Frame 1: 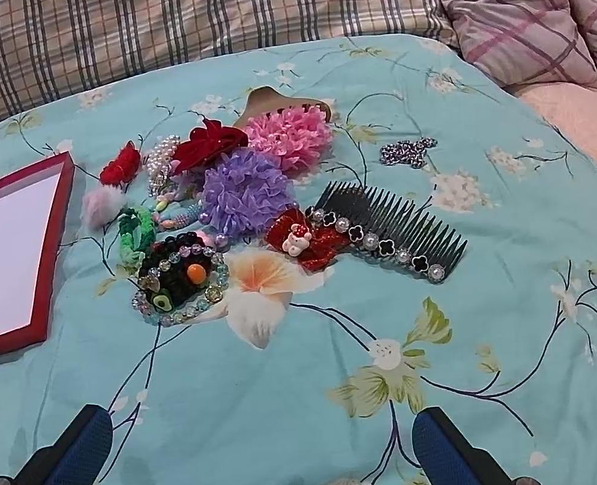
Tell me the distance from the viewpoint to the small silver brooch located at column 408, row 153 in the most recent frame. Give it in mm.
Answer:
It's 354 millimetres away.
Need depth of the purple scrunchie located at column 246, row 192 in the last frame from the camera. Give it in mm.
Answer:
The purple scrunchie located at column 246, row 192 in the last frame sits about 288 millimetres away.
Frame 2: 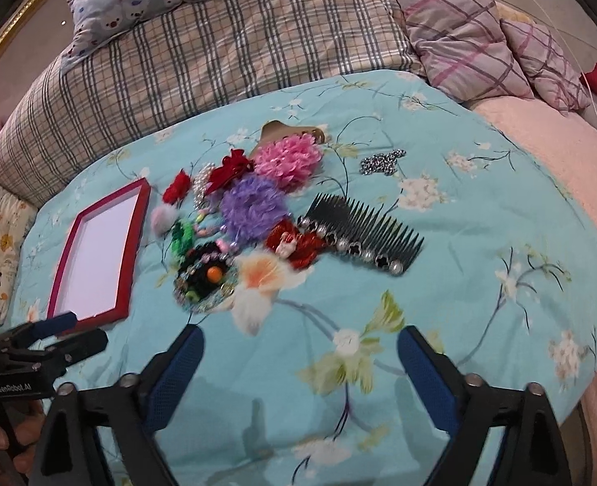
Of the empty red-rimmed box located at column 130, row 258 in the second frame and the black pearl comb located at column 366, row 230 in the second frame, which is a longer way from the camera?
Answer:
I'd go with the empty red-rimmed box.
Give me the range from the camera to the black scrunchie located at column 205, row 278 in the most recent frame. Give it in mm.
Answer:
Somewhere near 232 millimetres.
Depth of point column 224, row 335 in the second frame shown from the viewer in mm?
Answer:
About 192 millimetres.
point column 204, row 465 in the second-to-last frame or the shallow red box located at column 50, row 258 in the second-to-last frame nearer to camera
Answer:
Point column 204, row 465 in the second-to-last frame is closer to the camera.
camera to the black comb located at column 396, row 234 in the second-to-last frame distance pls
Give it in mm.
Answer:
Depth: 259 millimetres.
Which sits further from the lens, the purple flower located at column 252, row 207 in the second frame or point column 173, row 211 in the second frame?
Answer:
Point column 173, row 211 in the second frame is the farther one.
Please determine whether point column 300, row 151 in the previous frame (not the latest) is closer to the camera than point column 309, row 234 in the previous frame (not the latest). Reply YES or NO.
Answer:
NO
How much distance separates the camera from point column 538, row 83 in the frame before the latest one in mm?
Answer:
Its depth is about 568 millimetres.
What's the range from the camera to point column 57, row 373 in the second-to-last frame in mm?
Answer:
216 millimetres or so.
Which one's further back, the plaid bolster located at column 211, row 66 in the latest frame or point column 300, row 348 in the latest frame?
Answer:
The plaid bolster located at column 211, row 66 in the latest frame, I'd say.
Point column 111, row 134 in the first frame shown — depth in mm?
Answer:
It's about 454 millimetres away.
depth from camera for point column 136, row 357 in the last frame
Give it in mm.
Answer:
I'd say 204 millimetres.
